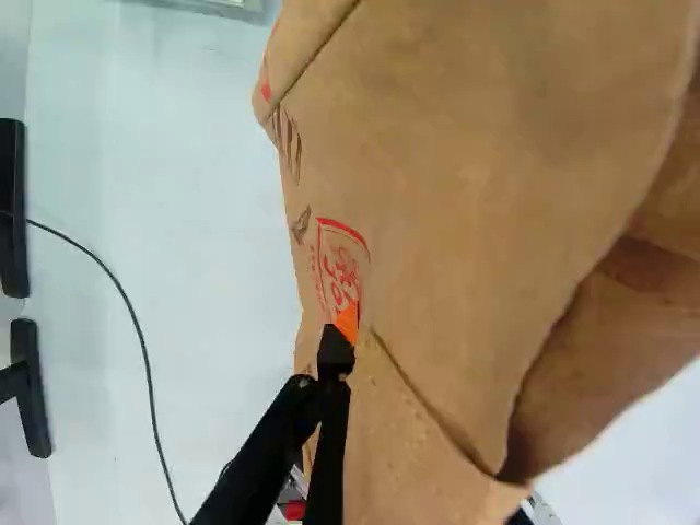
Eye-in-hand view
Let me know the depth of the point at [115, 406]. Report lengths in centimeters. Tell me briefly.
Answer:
The point at [115, 406] is at a depth of 98.6 cm.
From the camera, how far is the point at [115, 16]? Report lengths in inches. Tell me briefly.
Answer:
The point at [115, 16] has a depth from the camera of 29.2 in.
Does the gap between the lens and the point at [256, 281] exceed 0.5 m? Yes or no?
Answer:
Yes.
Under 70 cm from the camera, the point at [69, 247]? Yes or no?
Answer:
No.
